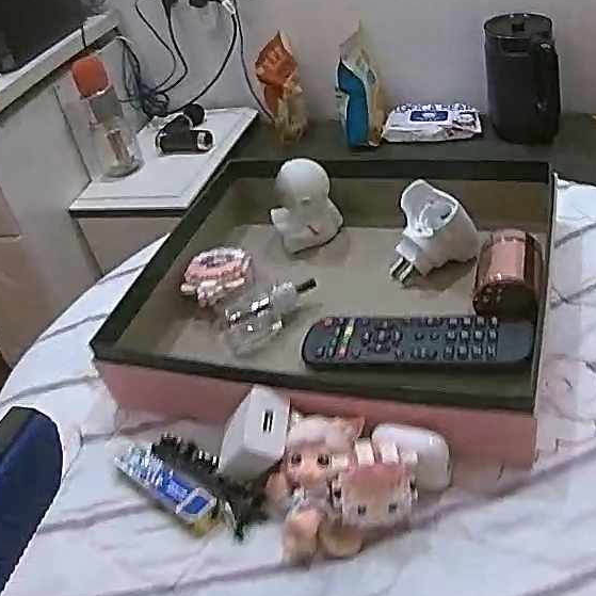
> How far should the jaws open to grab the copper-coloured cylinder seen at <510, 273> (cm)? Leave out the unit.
4.3
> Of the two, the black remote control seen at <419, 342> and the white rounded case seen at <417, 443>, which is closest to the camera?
white rounded case
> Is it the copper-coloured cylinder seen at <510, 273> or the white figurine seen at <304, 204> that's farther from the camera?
white figurine
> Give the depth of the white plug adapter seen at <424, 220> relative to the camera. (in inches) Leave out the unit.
19.2
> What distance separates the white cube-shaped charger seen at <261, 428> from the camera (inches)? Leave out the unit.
13.6
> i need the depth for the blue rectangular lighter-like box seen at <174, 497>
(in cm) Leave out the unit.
35.3
